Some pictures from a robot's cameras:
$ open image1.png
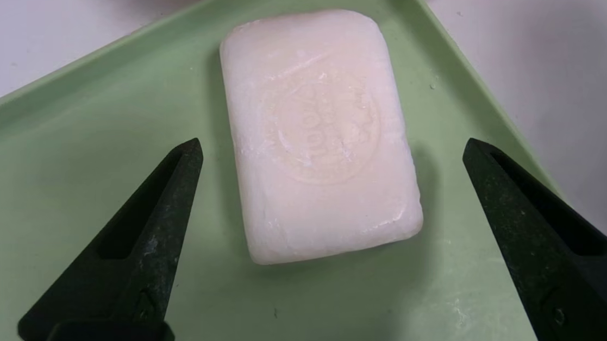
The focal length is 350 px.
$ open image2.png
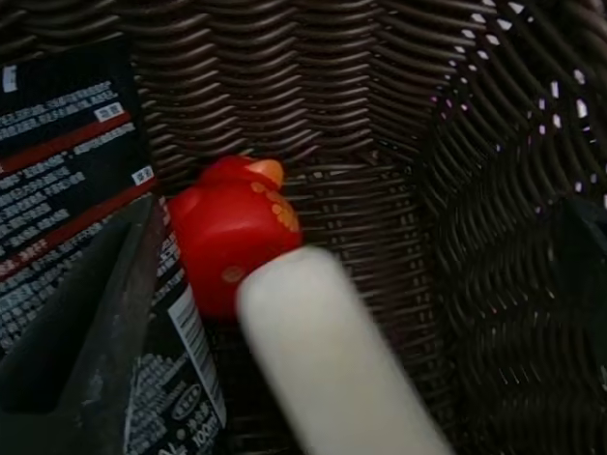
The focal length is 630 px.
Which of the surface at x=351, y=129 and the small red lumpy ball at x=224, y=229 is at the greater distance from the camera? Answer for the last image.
surface at x=351, y=129
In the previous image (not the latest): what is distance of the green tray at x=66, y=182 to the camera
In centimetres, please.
13.6
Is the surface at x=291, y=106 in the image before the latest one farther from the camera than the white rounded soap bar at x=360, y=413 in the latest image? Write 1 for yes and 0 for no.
0
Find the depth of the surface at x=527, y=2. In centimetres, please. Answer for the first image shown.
16.0
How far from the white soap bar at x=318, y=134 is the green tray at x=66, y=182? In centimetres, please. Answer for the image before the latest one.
10.1
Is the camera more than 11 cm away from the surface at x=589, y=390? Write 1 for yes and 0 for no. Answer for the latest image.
1
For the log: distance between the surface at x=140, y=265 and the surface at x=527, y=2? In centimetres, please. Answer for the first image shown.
19.0
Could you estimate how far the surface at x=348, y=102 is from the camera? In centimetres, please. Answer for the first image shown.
11.7
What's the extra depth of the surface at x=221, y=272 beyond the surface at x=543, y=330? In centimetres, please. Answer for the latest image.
3.0
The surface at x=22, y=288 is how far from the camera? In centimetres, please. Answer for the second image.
14.0
